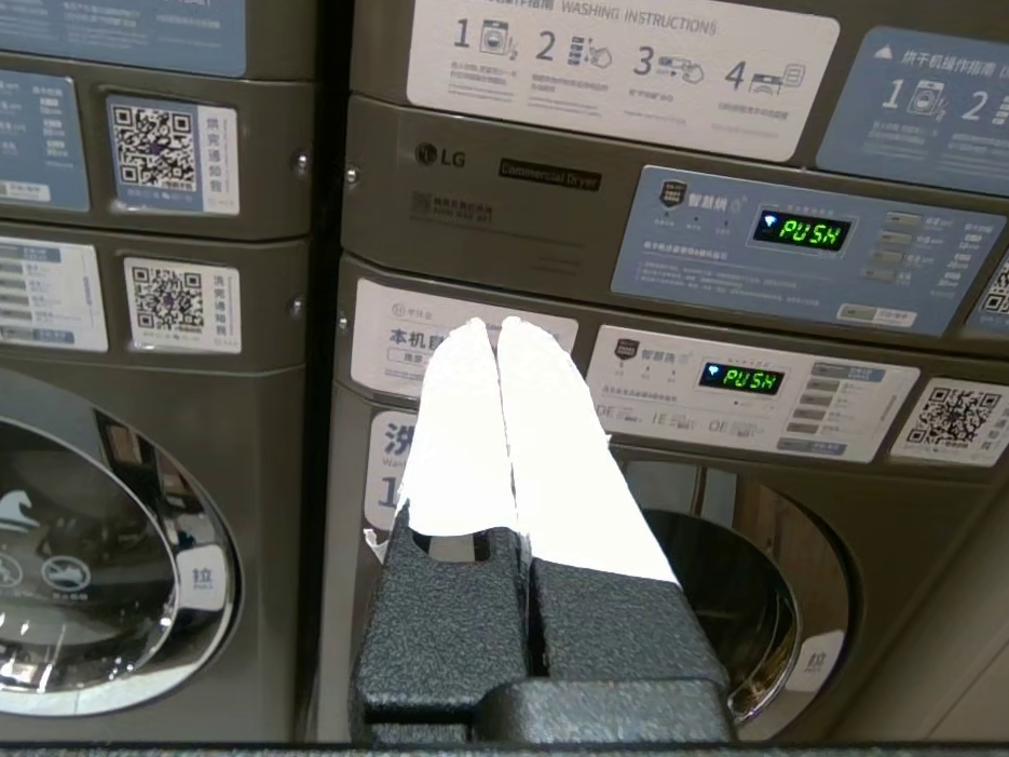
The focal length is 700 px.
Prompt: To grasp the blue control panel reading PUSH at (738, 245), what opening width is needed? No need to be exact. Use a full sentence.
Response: Width-wise, the blue control panel reading PUSH at (738, 245) comes in at 0.11 m.

